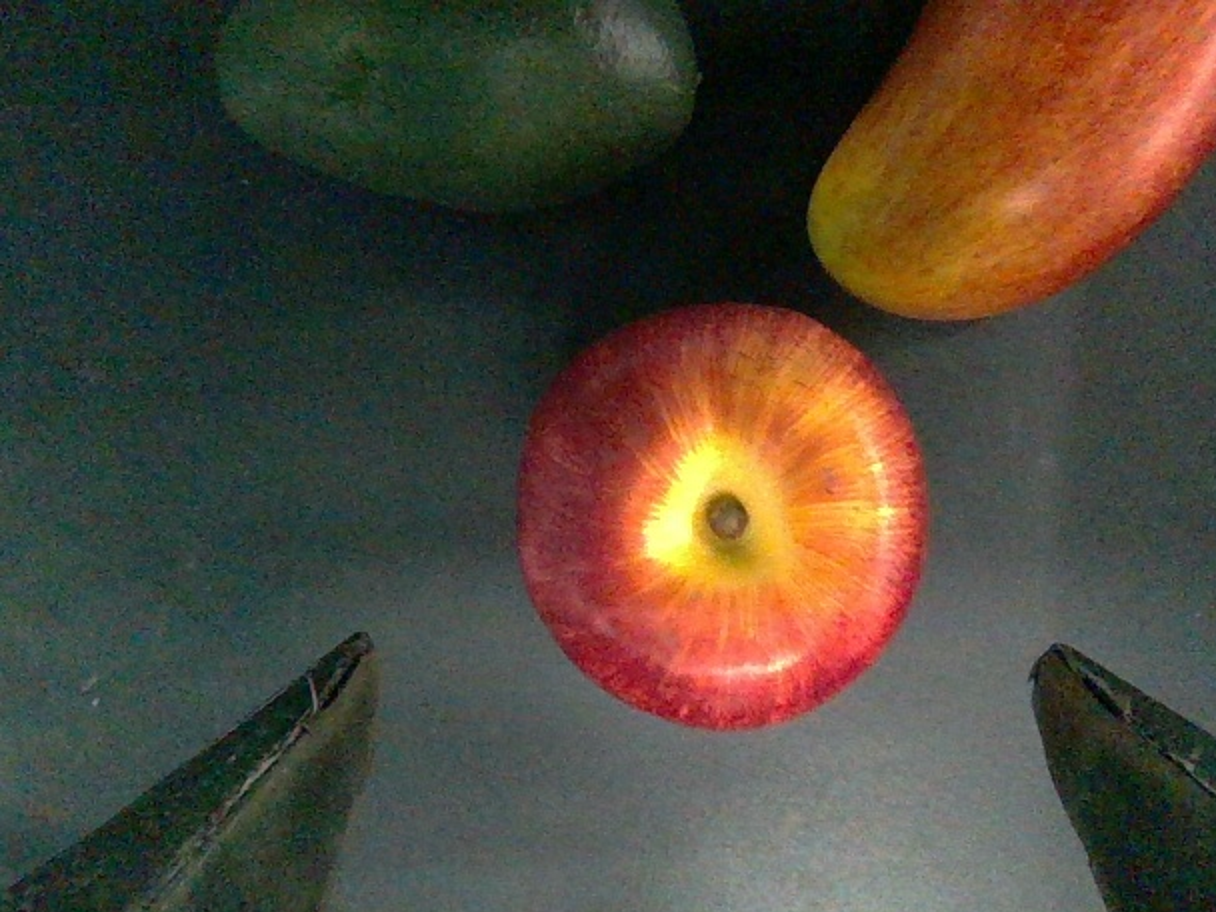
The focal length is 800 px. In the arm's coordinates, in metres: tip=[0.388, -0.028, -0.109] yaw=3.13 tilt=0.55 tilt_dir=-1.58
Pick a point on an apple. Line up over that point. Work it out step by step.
Apple: pixel (723, 519)
Where the gripper would land: (687, 631)
Gap right in the picture ≈ 0.006 m
Gap up in the picture ≈ 0.018 m
Picture right, in the arm's axes = (cos(yaw), sin(yaw)) = (cos(3.13), sin(3.13)) = (-1.000, 0.012)
Picture up, in the arm's axes = (-sin(yaw), cos(yaw)) = (-0.012, -1.000)
Move = gap right * picture right + gap up * picture up = 0.006 * (-1.000, 0.012) + 0.018 * (-0.012, -1.000) = (-0.006, -0.018) m
Target = tip + move = (0.388, -0.028) + (-0.006, -0.018) = (0.382, -0.046) m
Distance to move = sqrt((-0.006)^2 + (-0.018)^2) = 0.019 m
Lined up before moving (within 0.02 m)? 0.019 < 0.02, so yes
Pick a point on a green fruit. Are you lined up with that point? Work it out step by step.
Green fruit: pixel (473, 105)
Where the gripper would land: (687, 631)
Gap right in the picture ≈ -0.040 m
Gap up in the picture ≈ 0.094 m
Picture right, in the arm's axes = (cos(yaw), sin(yaw)) = (cos(3.13), sin(3.13)) = (-1.000, 0.012)
Picture up, in the arm's axes = (-sin(yaw), cos(yaw)) = (-0.012, -1.000)
Move = gap right * picture right + gap up * picture up = -0.040 * (-1.000, 0.012) + 0.094 * (-0.012, -1.000) = (0.039, -0.094) m
Target = tip + move = (0.388, -0.028) + (0.039, -0.094) = (0.427, -0.122) m
Distance to move = sqrt(0.039^2 + (-0.094)^2) = 0.102 m
Lined up (within 0.02 m)? 0.102 >= 0.02, so no
